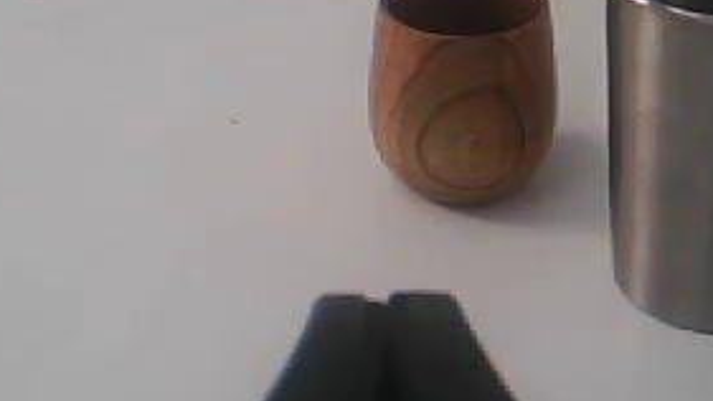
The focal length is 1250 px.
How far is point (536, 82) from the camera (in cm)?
47.1
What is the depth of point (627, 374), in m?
0.407
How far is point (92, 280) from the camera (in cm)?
45.6
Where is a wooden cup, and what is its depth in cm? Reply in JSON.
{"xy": [463, 87], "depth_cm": 46.0}
